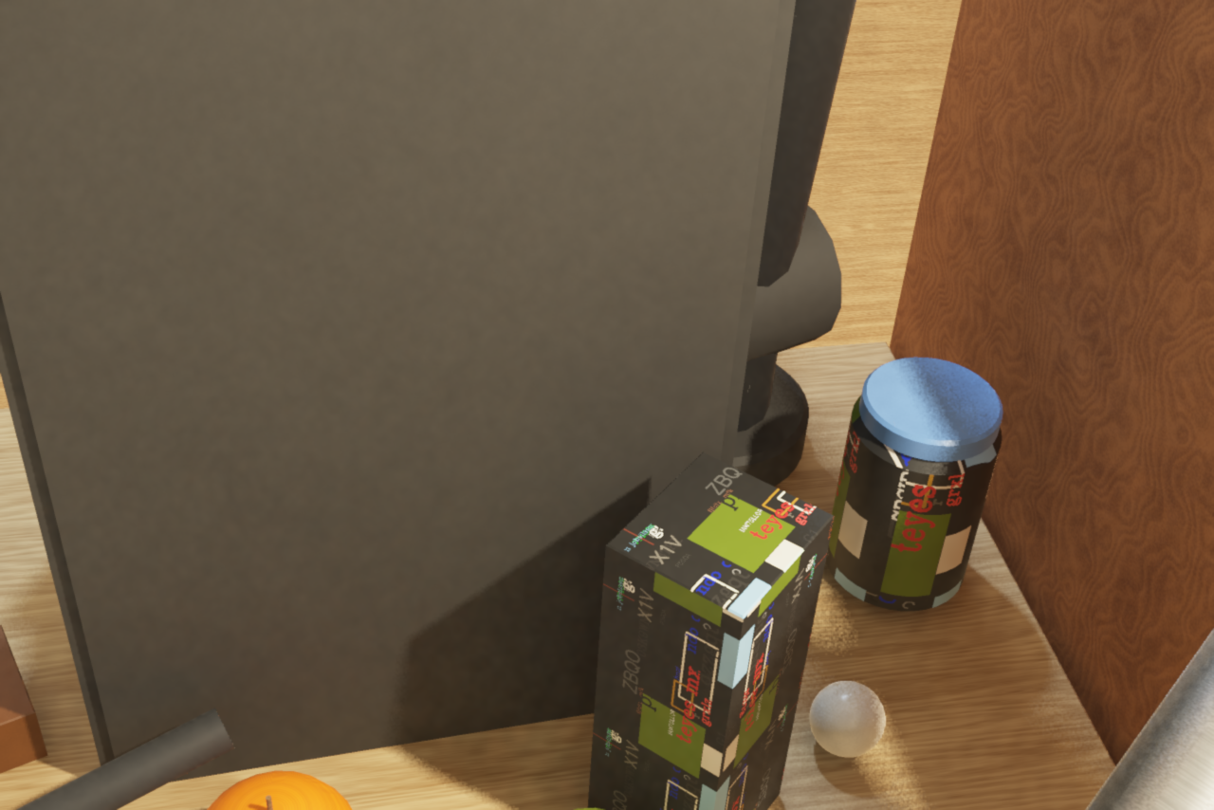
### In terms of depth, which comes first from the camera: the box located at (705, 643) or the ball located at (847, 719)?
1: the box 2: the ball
1: the box

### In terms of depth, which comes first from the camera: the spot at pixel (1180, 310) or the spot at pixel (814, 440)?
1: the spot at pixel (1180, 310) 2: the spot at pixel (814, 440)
1: the spot at pixel (1180, 310)

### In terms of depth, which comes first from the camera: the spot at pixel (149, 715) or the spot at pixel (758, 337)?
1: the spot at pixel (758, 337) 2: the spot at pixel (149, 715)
2: the spot at pixel (149, 715)

